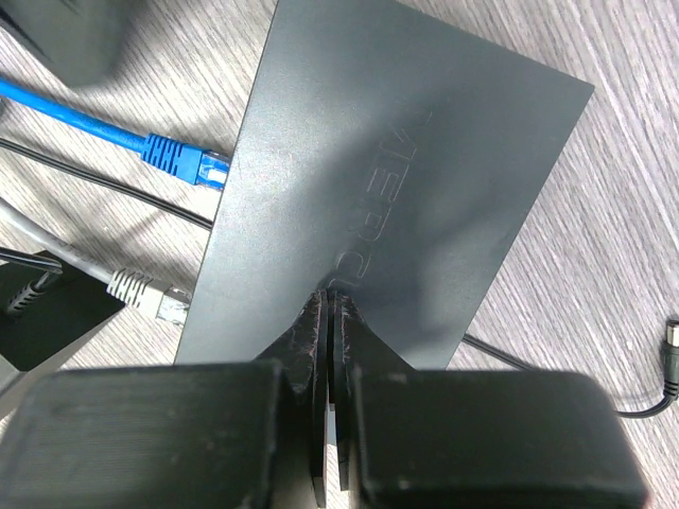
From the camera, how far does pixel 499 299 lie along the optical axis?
6.94 inches

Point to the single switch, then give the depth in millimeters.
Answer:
[403,159], 132 millimeters

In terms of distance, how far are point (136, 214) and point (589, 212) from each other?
183mm

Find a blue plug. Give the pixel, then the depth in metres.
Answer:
[184, 161], 0.148 metres

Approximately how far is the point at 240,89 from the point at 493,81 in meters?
0.089

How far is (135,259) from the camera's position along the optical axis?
0.586 ft

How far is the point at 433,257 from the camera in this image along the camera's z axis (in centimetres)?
14.2

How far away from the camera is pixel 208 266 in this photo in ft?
0.481

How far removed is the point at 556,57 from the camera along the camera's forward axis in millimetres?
146

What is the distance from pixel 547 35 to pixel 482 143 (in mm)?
52

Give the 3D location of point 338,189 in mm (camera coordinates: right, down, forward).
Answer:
(-1, -21, 136)

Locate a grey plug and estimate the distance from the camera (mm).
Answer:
[145,293], 162 mm

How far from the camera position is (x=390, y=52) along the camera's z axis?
12.3 centimetres

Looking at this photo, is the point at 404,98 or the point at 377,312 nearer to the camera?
the point at 404,98

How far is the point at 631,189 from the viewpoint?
15.9 cm

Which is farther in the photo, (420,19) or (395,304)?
(395,304)

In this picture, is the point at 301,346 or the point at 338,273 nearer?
the point at 301,346

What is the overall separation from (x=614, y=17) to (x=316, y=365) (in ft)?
0.506

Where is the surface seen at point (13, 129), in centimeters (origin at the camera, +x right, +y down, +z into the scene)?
(-13.0, -4.9, 16.3)

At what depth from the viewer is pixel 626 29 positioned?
0.466 feet
